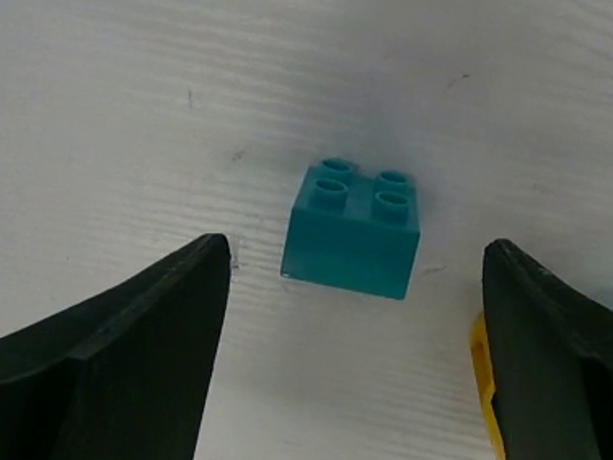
### Determine the physical width of the teal lego at [354, 234]. No need to be exact. Answer in a sentence.
I'd estimate 31 millimeters.

### What depth would a depth sensor at the camera report for the teal lego at [354, 234]? No need to be exact. Tell me briefly.
153 millimeters from the camera.

